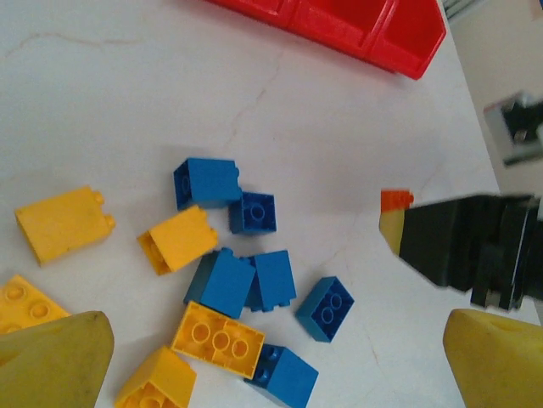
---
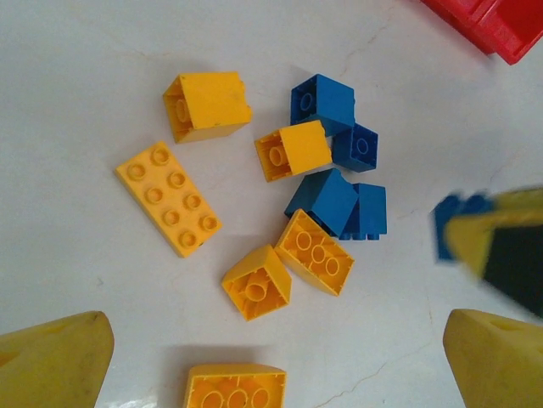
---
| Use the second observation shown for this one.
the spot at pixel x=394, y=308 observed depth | 0.309 m |
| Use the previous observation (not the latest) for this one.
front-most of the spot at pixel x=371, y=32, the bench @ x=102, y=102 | The bench @ x=102, y=102 |
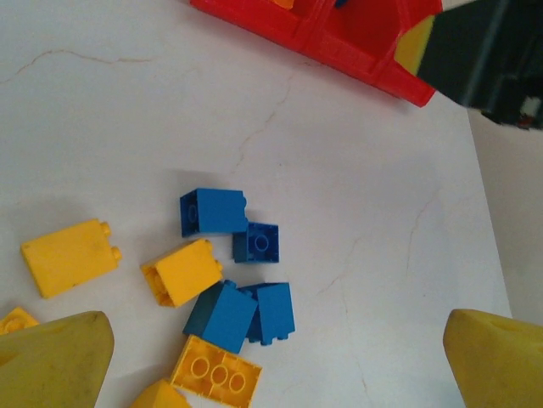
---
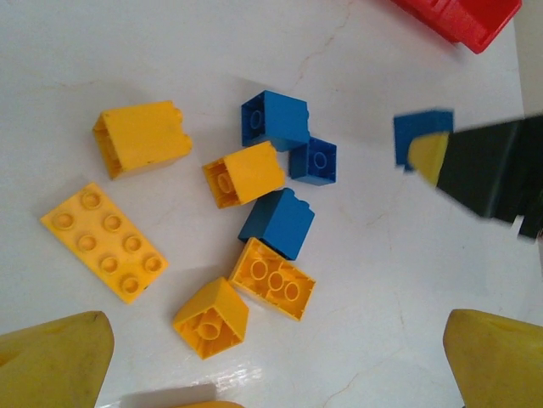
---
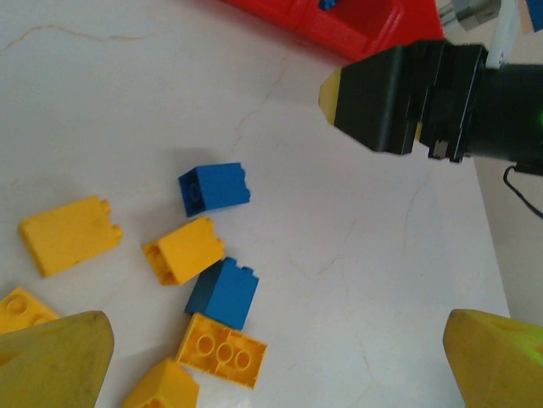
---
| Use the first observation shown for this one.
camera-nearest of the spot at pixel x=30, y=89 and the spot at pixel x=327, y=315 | The spot at pixel x=30, y=89 |
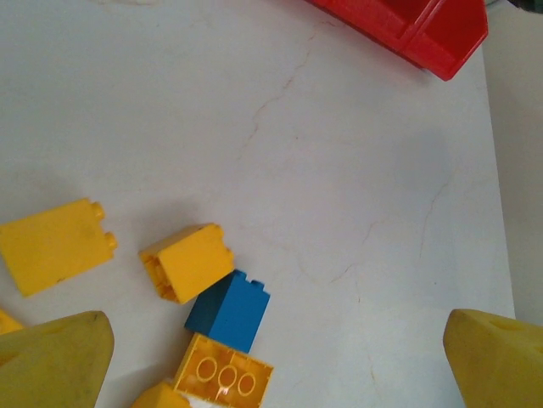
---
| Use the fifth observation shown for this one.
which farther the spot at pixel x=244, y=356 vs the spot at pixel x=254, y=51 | The spot at pixel x=254, y=51 |
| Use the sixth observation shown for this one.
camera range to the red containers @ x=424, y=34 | 0.368 m |
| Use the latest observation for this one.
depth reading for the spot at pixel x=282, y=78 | 0.286 m |
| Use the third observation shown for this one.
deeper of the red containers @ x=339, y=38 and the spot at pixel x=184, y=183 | The red containers @ x=339, y=38 |
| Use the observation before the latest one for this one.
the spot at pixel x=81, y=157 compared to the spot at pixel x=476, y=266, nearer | The spot at pixel x=81, y=157 |
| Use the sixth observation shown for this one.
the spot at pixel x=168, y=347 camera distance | 0.202 m |
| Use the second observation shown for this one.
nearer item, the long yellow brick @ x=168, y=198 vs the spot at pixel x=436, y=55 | The long yellow brick @ x=168, y=198 |
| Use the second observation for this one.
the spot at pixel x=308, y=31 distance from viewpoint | 0.283 m |
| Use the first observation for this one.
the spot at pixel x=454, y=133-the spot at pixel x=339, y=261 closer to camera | The spot at pixel x=339, y=261 |
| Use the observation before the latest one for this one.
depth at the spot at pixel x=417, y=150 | 0.509 m |
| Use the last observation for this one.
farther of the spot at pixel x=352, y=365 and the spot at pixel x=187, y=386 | The spot at pixel x=352, y=365 |
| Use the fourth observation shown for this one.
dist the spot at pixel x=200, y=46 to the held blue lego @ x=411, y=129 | 0.160 m |
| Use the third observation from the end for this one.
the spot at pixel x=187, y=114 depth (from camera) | 0.224 m |
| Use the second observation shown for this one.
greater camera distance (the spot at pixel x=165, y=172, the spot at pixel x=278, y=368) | The spot at pixel x=278, y=368 |
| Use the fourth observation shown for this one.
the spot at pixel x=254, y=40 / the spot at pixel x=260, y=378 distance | 0.255 m |
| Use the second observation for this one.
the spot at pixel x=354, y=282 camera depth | 0.283 m |
